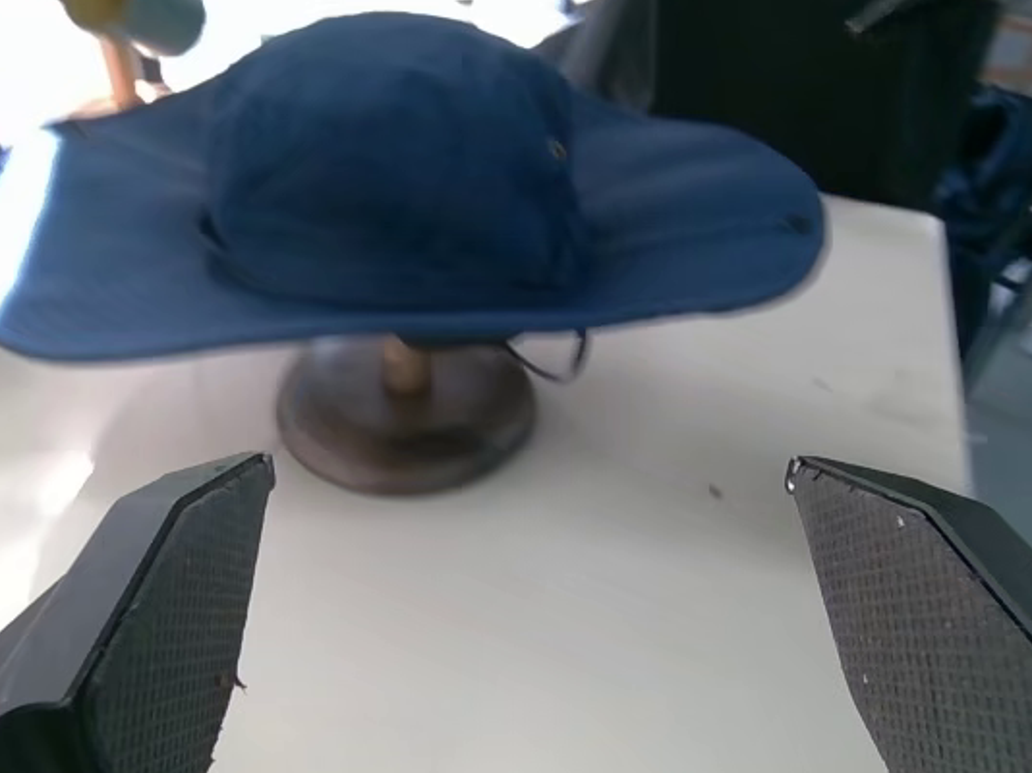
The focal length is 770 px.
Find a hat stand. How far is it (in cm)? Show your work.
Pixel: (387, 418)
Endpoints: (277, 415), (534, 415)
Apparent size = 534 - 277 = 257 px
Physical size ≈ 13.7 cm
Depth = focal length × physical size / apparent size = 770 × 13.7 / 257 = 41.0 cm
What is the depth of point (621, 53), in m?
0.763
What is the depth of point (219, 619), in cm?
8.2
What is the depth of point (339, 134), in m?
0.247
